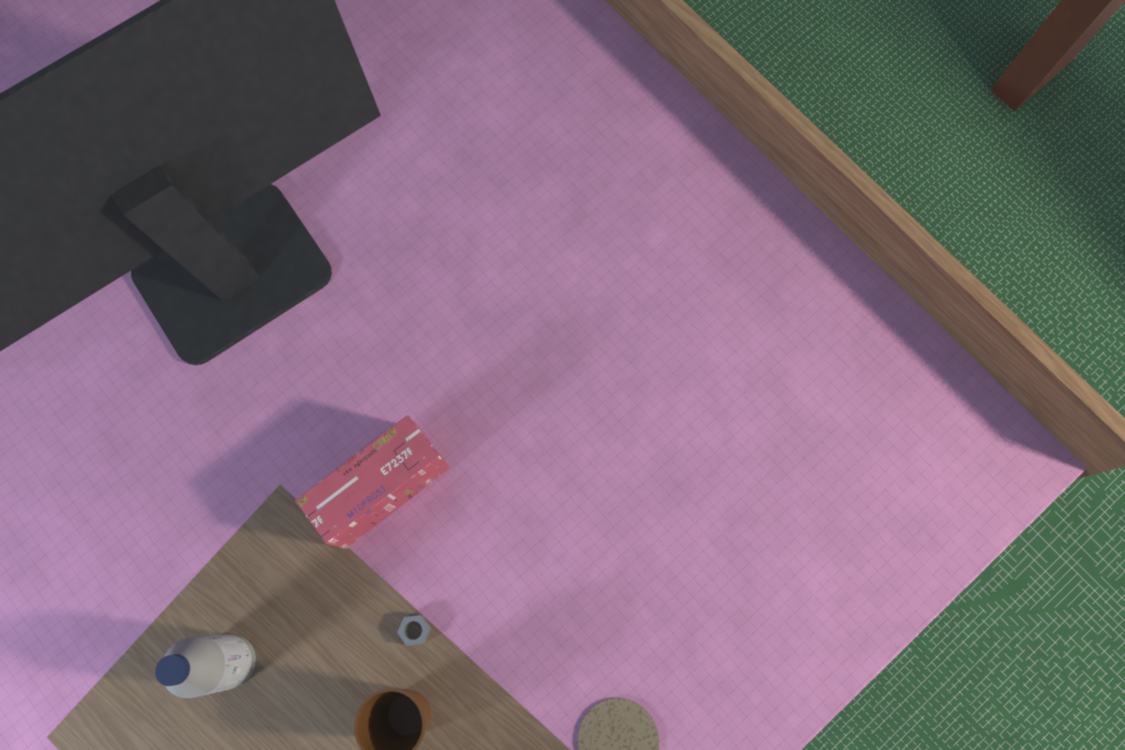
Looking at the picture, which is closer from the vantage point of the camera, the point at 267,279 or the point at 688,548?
the point at 688,548

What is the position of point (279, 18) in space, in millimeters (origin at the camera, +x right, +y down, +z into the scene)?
(-262, -331, 873)

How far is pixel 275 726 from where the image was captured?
3.537 feet

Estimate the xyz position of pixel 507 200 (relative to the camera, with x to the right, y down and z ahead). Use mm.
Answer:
(-72, -228, 1231)

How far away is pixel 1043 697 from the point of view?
191.7cm

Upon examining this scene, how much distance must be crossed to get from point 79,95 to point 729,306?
0.749m

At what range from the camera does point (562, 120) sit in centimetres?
125.7

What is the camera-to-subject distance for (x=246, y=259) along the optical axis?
1177 millimetres

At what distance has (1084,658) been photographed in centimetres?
193.4

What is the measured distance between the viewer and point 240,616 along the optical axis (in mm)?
1109

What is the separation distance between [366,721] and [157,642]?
0.290 meters

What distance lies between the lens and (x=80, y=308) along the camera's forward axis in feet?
3.953

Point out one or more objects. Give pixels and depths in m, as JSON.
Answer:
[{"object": "cup", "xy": [392, 720], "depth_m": 1.074}, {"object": "nut", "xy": [404, 626], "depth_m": 1.086}]

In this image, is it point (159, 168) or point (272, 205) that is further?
point (272, 205)

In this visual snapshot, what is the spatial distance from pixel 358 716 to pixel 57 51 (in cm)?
98.8

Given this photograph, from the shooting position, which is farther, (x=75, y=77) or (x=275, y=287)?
(x=275, y=287)

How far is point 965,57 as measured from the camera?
2.271 meters

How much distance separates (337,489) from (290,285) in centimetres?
29.8
